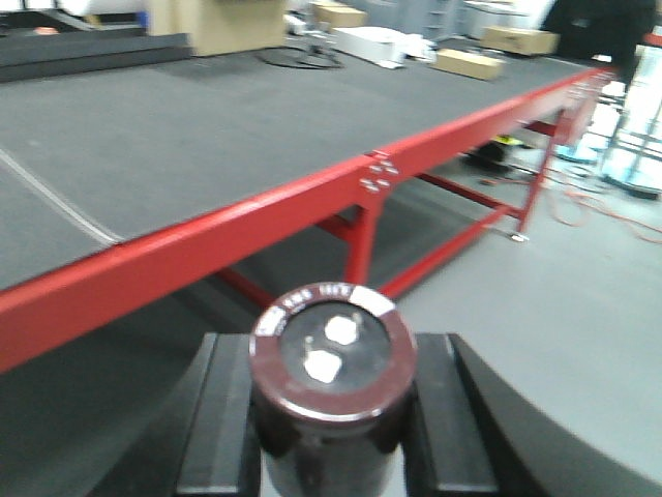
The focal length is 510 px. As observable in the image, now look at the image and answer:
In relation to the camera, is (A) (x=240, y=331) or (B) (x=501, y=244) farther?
(B) (x=501, y=244)

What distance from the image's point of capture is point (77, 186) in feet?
2.62

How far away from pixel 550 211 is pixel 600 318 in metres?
1.14

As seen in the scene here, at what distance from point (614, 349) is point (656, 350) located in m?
0.21

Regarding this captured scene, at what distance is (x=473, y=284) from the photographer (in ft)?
8.52

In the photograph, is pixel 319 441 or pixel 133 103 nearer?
pixel 319 441

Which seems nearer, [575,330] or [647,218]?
[575,330]

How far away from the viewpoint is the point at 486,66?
1767 millimetres

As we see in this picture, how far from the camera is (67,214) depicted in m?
0.73

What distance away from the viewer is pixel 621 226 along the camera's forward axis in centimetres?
341.0

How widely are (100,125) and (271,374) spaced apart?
1.01 metres

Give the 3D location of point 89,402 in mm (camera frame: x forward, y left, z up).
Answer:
(1686, 786, -553)

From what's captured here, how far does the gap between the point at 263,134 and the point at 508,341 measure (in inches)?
65.38

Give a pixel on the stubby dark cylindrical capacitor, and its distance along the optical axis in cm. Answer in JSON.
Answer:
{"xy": [331, 362], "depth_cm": 9.8}

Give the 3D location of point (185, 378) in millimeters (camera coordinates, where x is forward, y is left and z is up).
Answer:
(101, 28, -29)

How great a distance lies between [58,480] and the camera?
1436mm

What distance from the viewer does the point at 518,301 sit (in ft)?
8.19

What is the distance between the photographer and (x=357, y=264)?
1337 millimetres
